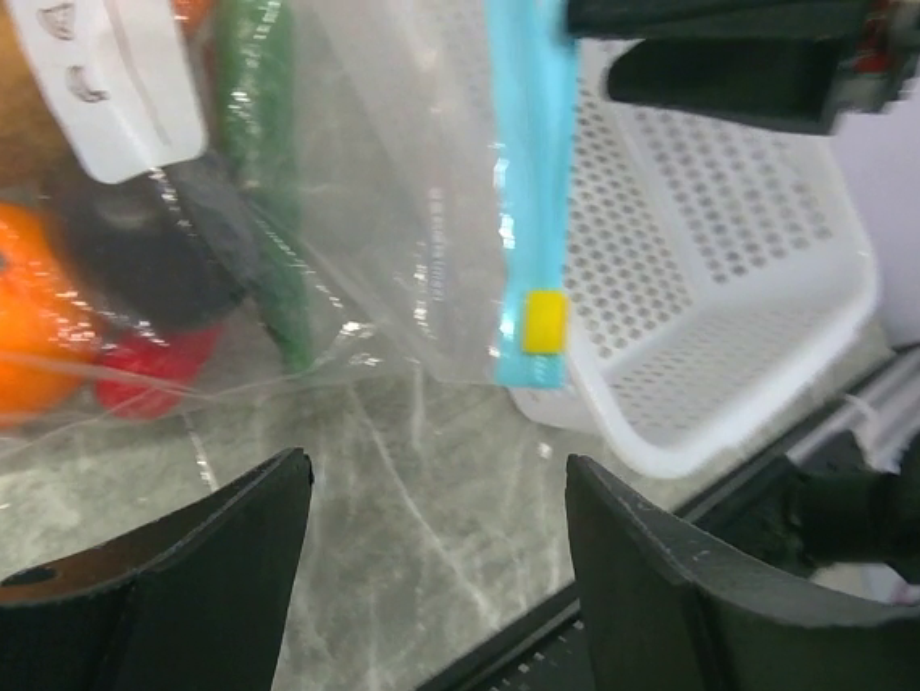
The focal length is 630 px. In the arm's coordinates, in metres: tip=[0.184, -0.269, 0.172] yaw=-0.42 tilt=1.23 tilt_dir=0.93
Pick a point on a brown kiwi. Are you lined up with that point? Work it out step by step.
Brown kiwi: at (7, 138)
Where the gripper would land if lowered vertically: (265, 516)
Error right in the image ~ -0.105 m
Error up in the image ~ 0.093 m
Image right, in the arm's axes = (cos(yaw), sin(yaw)) = (cos(-0.42), sin(-0.42)) = (0.913, -0.408)
Image up, in the arm's axes = (-sin(yaw), cos(yaw)) = (0.408, 0.913)
Move = error right * image right + error up * image up = -0.105 * (0.913, -0.408) + 0.093 * (0.408, 0.913) = (-0.058, 0.128) m
Goal = tip + move = (0.184, -0.269) + (-0.058, 0.128) = (0.126, -0.141) m
Length of the move = sqrt((-0.058)**2 + 0.128**2) = 0.141 m
Lined up (within 0.02 m)? 0.141 >= 0.02, so no
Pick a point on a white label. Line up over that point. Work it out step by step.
White label: at (107, 60)
Where the gripper would land if lowered vertically: (265, 516)
Error right in the image ~ -0.082 m
Error up in the image ~ 0.096 m
Image right, in the arm's axes = (cos(yaw), sin(yaw)) = (cos(-0.42), sin(-0.42)) = (0.913, -0.408)
Image up, in the arm's axes = (-sin(yaw), cos(yaw)) = (0.408, 0.913)
Move = error right * image right + error up * image up = -0.082 * (0.913, -0.408) + 0.096 * (0.408, 0.913) = (-0.036, 0.121) m
Goal = tip + move = (0.184, -0.269) + (-0.036, 0.121) = (0.148, -0.148) m
Length of the move = sqrt((-0.036)**2 + 0.121**2) = 0.126 m
Lined up before moving (within 0.02 m)? 0.126 >= 0.02, so no
